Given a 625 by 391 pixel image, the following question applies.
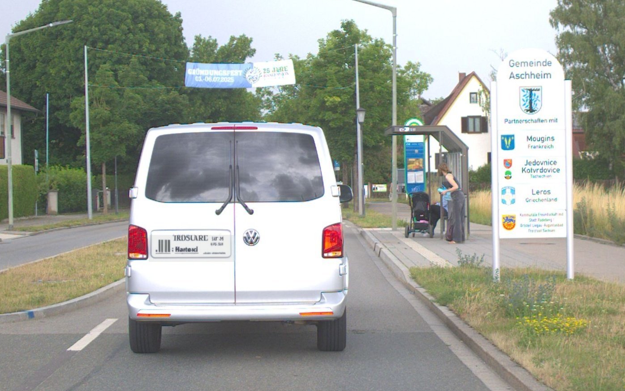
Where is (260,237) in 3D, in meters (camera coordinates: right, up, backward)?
(-0.41, -0.33, -12.07)

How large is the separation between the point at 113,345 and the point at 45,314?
2.66 meters

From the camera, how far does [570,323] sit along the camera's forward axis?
13.3m

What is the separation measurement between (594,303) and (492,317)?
1316mm

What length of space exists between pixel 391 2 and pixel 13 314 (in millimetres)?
26463

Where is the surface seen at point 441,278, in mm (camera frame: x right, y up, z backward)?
(1716, -1098, -20441)

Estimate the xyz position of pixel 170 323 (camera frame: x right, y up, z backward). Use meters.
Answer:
(-1.12, -1.00, -12.11)

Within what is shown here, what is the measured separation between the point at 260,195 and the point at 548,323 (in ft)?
10.2

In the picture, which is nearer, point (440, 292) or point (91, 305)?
point (91, 305)

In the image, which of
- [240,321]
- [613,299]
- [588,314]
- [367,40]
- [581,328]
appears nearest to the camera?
[240,321]

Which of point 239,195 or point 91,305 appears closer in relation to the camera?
point 239,195

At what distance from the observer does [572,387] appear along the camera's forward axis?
31.9ft

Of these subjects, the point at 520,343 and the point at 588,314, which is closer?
the point at 520,343

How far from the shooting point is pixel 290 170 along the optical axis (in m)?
12.2

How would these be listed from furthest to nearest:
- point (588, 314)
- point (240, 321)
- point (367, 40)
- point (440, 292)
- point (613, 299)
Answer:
point (367, 40)
point (440, 292)
point (613, 299)
point (588, 314)
point (240, 321)

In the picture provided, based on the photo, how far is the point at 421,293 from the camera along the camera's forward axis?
19.8 metres

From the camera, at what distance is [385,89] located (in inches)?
2603

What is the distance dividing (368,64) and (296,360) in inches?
2122

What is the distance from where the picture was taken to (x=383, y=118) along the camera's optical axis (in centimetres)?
6536

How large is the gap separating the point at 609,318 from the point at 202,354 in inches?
156

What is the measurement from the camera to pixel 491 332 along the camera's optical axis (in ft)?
44.8

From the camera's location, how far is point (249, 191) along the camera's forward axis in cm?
1218

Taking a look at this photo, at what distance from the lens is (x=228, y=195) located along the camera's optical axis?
12.1 meters
